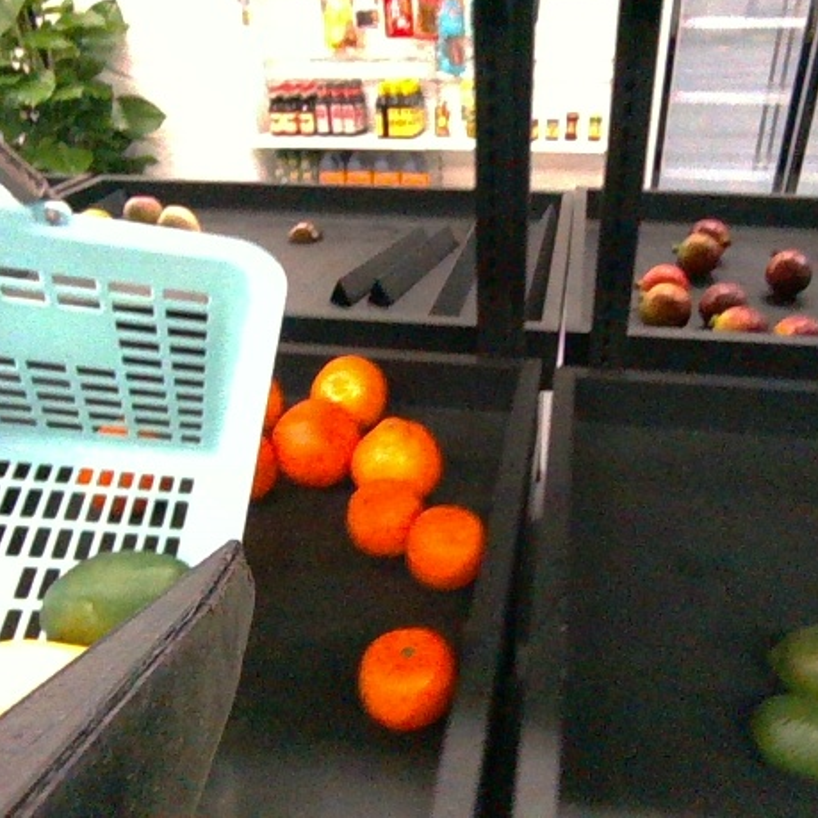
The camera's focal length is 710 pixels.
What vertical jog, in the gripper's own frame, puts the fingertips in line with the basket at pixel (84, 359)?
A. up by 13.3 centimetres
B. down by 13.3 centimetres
B
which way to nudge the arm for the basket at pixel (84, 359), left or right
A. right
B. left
B
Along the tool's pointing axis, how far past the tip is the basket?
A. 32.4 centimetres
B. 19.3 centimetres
A
